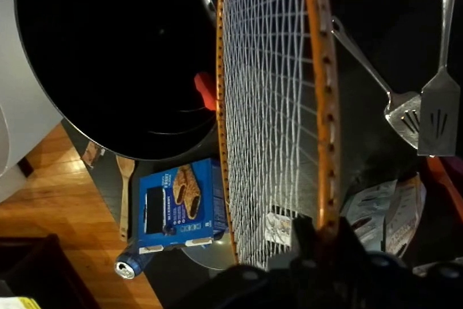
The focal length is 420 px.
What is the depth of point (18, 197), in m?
2.711
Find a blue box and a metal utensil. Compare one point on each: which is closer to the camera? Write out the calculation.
Blue box: at (182, 218), depth ≈ 84.9 cm
Metal utensil: at (440, 91), depth ≈ 64.5 cm
Comparison: 64.5 < 84.9
Closer: metal utensil
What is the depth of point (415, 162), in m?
0.732
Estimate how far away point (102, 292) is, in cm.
300.6
